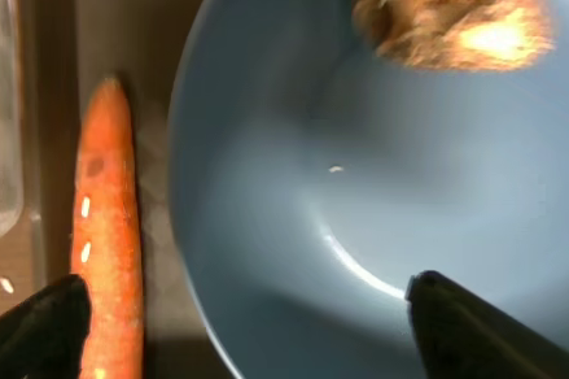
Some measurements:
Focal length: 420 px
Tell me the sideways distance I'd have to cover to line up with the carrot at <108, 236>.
Left by 4.8 centimetres.
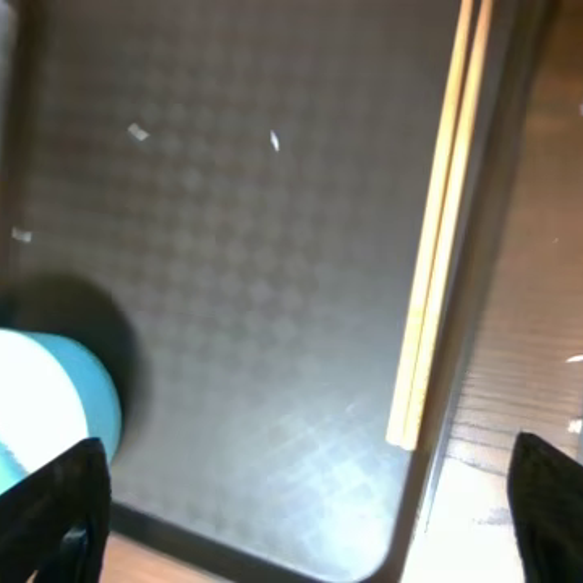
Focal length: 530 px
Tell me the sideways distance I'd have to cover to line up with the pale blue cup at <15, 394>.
Left by 19.3 centimetres.
